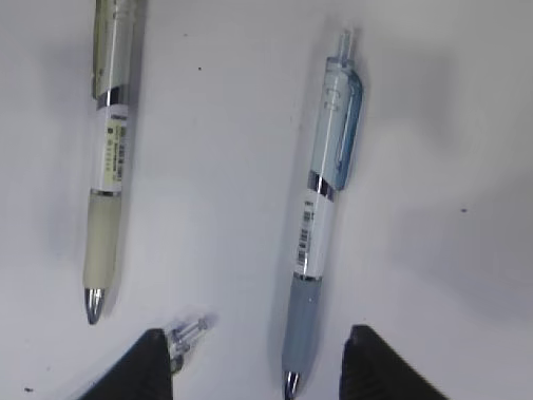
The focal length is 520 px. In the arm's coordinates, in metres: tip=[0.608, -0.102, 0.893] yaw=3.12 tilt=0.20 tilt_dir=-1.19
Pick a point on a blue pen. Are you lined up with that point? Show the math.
Blue pen: at (318, 216)
Going straight down, the gripper lands at: (267, 241)
Error right in the picture: about 0.020 m
Error up in the picture: about 0.012 m
Picture right, in the arm's axes = (cos(yaw), sin(yaw)) = (cos(3.12), sin(3.12)) = (-1.000, 0.022)
Picture up, in the arm's axes = (-sin(yaw), cos(yaw)) = (-0.022, -1.000)
Move = error right * picture right + error up * picture up = 0.020 * (-1.000, 0.022) + 0.012 * (-0.022, -1.000) = (-0.020, -0.012) m
Target = tip + move = (0.608, -0.102) + (-0.020, -0.012) = (0.588, -0.114) m
Distance to move = sqrt((-0.020)^2 + (-0.012)^2) = 0.023 m
Lined up (within 0.02 m)? 0.023 >= 0.02, so no
